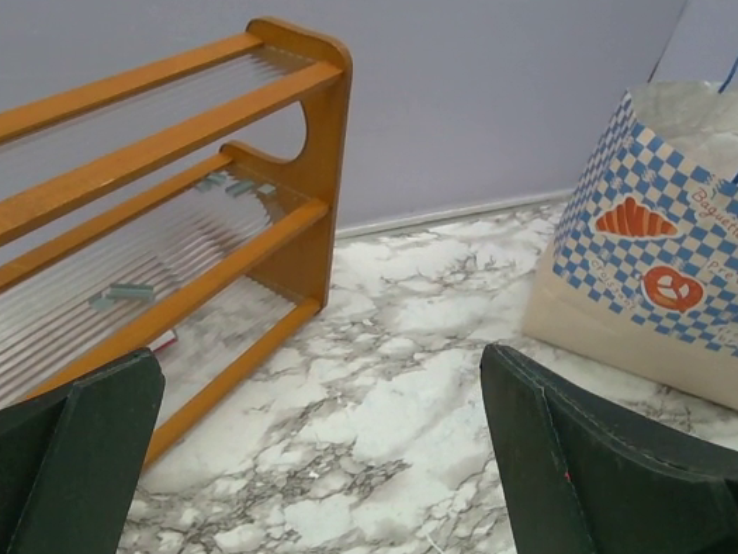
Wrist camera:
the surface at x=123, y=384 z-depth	12.0 cm
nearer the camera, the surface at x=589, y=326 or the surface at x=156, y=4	The surface at x=156, y=4
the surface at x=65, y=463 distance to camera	9.4 cm
